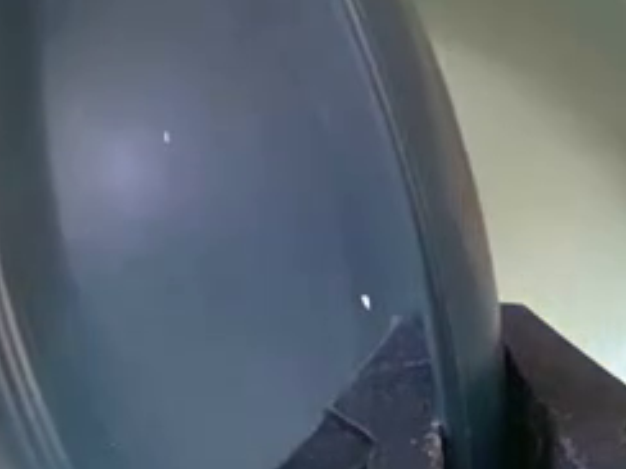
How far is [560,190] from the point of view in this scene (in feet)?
0.69

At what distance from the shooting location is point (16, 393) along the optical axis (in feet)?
0.65

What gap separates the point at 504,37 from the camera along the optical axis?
0.675 ft

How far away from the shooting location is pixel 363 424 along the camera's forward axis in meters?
0.07

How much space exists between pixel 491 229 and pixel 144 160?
0.329 ft

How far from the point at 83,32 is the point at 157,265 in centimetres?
4.8

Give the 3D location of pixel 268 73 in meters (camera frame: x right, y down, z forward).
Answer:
(-0.007, -0.025, 0.130)

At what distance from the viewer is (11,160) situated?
7.56 inches

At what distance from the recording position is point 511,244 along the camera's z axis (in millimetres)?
219

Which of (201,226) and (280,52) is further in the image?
(201,226)

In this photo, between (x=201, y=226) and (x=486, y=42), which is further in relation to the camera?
(x=486, y=42)

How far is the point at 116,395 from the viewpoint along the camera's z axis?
178 mm

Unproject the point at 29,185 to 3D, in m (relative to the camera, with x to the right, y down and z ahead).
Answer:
(-0.062, -0.011, 0.190)

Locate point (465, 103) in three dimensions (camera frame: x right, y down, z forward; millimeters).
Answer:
(41, -35, 216)

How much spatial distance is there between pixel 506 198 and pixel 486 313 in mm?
143

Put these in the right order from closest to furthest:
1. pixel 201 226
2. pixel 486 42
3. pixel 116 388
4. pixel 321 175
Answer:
pixel 321 175 < pixel 201 226 < pixel 116 388 < pixel 486 42

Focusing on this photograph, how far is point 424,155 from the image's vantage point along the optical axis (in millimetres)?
78

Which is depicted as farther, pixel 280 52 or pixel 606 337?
pixel 606 337

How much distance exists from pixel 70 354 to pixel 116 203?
1.57 inches

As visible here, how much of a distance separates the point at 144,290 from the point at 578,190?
0.11 metres

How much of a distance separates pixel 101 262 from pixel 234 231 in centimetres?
4.4

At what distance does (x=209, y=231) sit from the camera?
150 mm

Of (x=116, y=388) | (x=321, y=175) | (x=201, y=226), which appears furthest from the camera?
(x=116, y=388)
